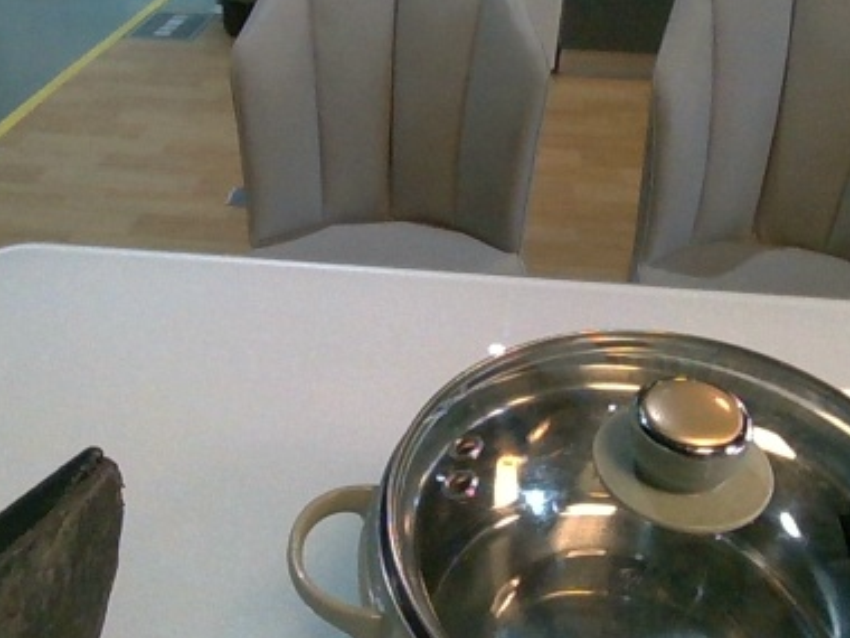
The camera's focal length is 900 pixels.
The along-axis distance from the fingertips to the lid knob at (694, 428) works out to 18.0 cm.
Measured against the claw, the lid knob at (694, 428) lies right.
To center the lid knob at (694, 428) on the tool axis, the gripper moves 9.8 cm to the right and 13.5 cm down.
